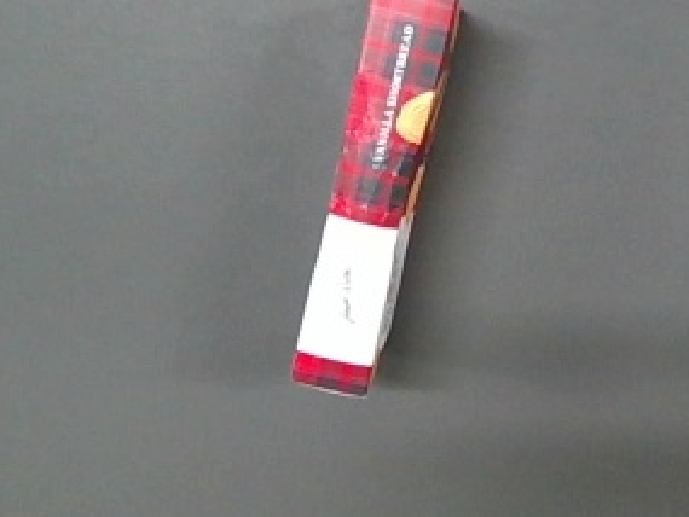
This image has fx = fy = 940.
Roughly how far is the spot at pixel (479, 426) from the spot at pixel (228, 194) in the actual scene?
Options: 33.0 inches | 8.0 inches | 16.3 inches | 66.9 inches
8.0 inches
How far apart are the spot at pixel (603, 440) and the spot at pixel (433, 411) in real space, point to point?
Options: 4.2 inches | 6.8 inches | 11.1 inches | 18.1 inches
4.2 inches
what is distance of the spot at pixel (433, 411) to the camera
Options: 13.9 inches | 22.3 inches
22.3 inches
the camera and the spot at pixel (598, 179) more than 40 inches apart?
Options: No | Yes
No
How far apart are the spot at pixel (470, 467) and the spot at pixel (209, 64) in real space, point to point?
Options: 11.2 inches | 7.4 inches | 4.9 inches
11.2 inches
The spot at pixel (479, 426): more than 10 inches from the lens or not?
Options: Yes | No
Yes
